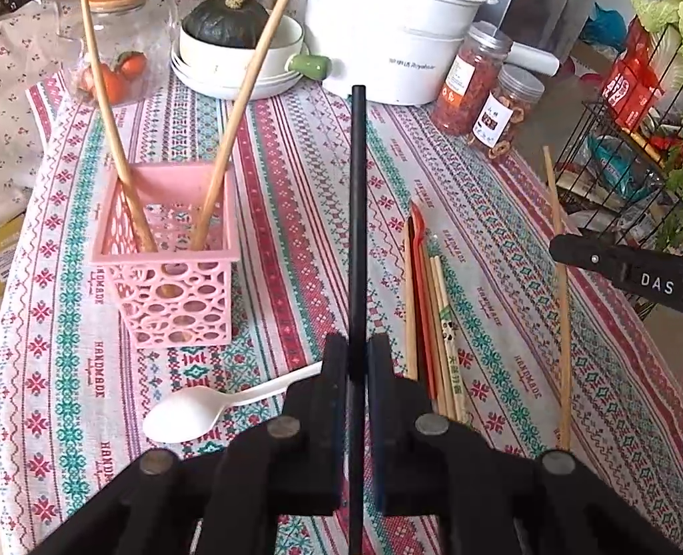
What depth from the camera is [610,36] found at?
5.960 ft

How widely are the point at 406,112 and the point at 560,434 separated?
1.387 feet

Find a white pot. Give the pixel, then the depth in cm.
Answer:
[394, 37], 40.5 cm

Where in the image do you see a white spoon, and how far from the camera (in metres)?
[194, 414], 0.221 metres

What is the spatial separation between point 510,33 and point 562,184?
1.041ft

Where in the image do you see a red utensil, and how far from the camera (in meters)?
(424, 296), 0.327 meters

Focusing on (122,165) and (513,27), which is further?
(513,27)

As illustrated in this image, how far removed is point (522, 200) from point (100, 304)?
1.474 feet

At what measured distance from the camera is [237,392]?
252 millimetres

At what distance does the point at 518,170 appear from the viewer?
49.0 cm

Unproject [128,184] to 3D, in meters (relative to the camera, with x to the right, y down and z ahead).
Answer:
(-0.124, -0.051, 0.211)

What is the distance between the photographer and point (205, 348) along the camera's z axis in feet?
0.868

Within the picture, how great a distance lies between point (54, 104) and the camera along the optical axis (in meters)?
0.432

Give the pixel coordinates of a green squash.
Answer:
(234,44)

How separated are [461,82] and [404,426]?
469 mm

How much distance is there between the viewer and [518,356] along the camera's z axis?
314 millimetres

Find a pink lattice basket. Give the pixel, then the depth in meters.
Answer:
(168, 277), 0.199 meters

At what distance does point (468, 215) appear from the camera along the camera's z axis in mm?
411

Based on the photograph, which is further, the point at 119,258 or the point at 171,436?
the point at 171,436

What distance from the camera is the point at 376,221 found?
37.4cm

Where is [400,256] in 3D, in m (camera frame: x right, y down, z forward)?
(0.052, -0.018, 0.355)

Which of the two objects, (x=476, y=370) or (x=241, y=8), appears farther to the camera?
(x=241, y=8)

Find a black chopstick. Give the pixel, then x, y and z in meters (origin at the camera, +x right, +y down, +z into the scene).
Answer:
[358, 224], at (0.005, -0.017, 0.132)
